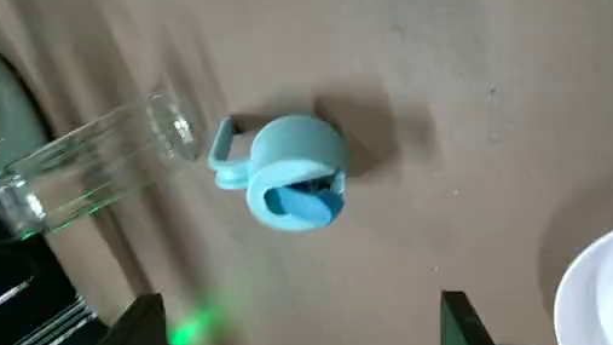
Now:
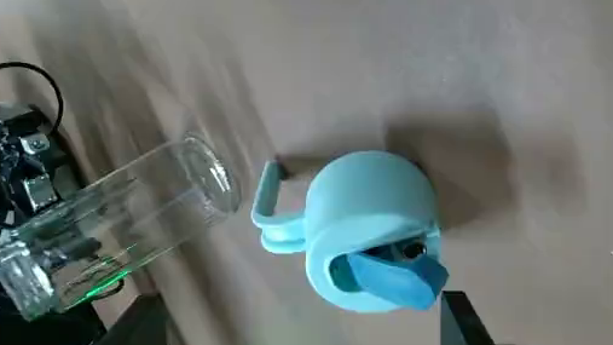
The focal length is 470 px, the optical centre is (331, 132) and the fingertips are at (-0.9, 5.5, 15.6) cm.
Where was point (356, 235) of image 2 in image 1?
[284, 174]
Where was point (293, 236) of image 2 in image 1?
[239, 175]
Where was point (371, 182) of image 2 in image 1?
[299, 136]
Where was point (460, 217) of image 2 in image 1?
[361, 166]
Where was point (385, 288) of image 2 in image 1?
[302, 212]
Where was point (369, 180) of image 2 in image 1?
[298, 135]
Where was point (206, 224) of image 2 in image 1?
[169, 169]
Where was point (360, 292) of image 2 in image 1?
[285, 215]
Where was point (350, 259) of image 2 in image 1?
[279, 191]
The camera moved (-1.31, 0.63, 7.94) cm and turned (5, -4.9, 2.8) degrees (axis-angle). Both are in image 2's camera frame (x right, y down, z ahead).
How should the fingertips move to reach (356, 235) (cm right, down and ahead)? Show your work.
Same point in image 1: (284, 174)
Lens distortion: small
Corrected for the turn = (284, 174) rotated by (-5, 4.9, -2.8) degrees = (327, 217)
Shift in x = 327 - 356 = -29 px
Pixels from centre = 327 - 331 = -4 px
Depth = (focal length * move right - pixels from centre * move ahead) / shift = (470 * (-1.31) - (-4) * 7.94) / (-29) = (-615.7 - (-31.76)) / (-29) = -583.94 / (-29) = 20.1 cm
Right of the camera = (x - centre x) * depth / focal length = (356 - 331) * 20.1 / 470 = 1.1 cm
Down from the camera = (y - centre y) * depth / focal length = (235 - 132) * 20.1 / 470 = 4.4 cm
From the fingertips = (right, down, depth) - fingertips = (1.1, 4.4, 20.1) - (-0.9, 5.5, 15.6) = (2.0, -1.1, 4.5) cm
Between the fingers? no
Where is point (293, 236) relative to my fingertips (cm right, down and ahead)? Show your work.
Same point in image 1: (239, 175)
Lens distortion: small
Corrected for the turn = (239, 175) rotated by (-5, 4.9, -2.8) degrees = (282, 219)
Shift in y = 219 - 236 = -17 px
Pixels from centre = 219 - 132 = 87 px
Depth = (focal length * move down - pixels from centre * move ahead) / shift = (470 * 0.63 - 87 * 7.94) / (-17) = (296.1 - 690.78) / (-17) = -394.68 / (-17) = 23.2 cm
Right of the camera = (x - centre x) * depth / focal length = (293 - 331) * 23.2 / 470 = -1.9 cm
Down from the camera = (y - centre y) * depth / focal length = (236 - 132) * 23.2 / 470 = 5.1 cm
From the fingertips = (right, down, depth) - fingertips = (-1.9, 5.1, 23.2) - (-0.9, 5.5, 15.6) = (-1.0, -0.4, 7.6) cm
Between the fingers? no
